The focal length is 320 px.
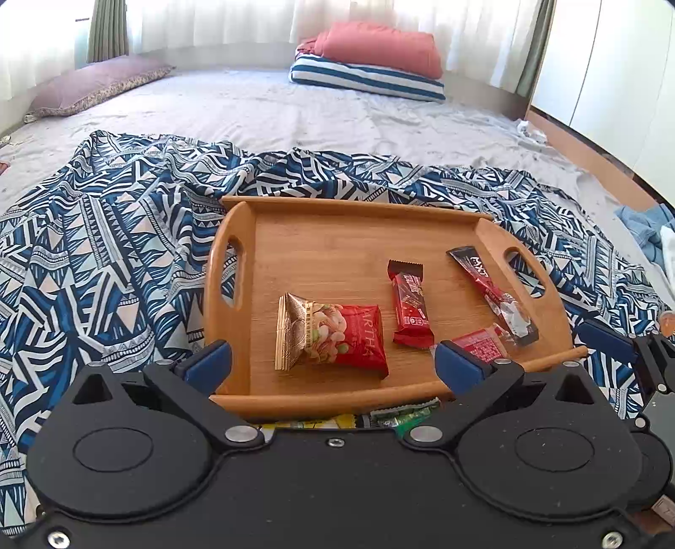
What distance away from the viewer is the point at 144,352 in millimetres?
205

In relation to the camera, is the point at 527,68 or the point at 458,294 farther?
the point at 527,68

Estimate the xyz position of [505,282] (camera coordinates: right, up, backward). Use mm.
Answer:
(202, -20, -336)

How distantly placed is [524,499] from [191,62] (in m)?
1.749

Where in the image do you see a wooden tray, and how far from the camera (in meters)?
[338, 228], 0.356 meters

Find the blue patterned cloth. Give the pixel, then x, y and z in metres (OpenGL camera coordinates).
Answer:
[106,254], at (-0.248, 0.013, -0.275)

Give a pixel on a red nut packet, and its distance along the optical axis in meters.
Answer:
(333, 336), 0.207 meters

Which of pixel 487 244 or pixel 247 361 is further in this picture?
pixel 487 244

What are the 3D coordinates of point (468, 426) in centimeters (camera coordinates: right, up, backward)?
(3.1, -3.7, -6.1)

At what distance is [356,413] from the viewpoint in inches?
7.78

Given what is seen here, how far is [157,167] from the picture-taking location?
0.431 metres

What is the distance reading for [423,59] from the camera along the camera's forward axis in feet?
3.429

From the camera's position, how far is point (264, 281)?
281 millimetres

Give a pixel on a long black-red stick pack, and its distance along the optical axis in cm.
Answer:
(492,296), 29.1 cm

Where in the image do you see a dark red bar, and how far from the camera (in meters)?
(411, 311), 0.260 meters

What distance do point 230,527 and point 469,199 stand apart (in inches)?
21.51

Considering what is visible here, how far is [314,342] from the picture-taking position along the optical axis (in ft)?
0.666

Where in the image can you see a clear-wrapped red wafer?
[481,344]

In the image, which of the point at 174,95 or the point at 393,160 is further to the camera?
the point at 174,95

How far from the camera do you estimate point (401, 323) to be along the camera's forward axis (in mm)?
252

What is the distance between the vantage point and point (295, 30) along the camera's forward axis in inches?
45.89

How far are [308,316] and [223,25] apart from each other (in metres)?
1.570

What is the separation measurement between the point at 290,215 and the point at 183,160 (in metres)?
0.238
